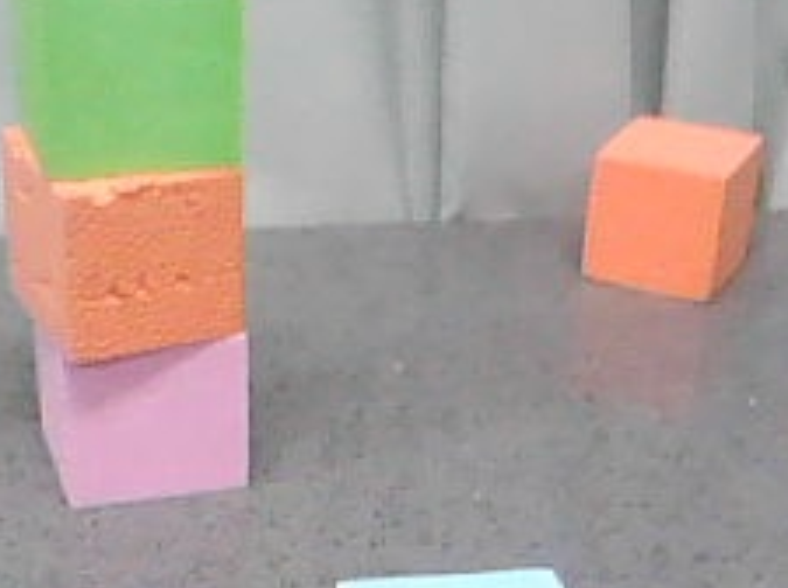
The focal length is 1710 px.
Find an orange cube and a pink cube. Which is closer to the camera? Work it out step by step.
Orange cube: pixel (677, 183), depth ≈ 73.0 cm
Pink cube: pixel (141, 428), depth ≈ 57.1 cm
Comparison: 57.1 < 73.0
Closer to the camera: pink cube
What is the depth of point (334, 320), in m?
0.72
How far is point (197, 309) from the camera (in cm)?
55.3
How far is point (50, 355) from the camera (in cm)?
56.8
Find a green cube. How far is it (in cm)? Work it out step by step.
Pixel: (124, 22)
Endpoints: (17, 58), (238, 53)
Apparent span = √((238 − 17)² + (58 − 53)²) = 221 px
Real span ≈ 6.6 cm
Distance = focal length × real span / apparent span = 1710 × 6.6 / 221 = 51.1 cm
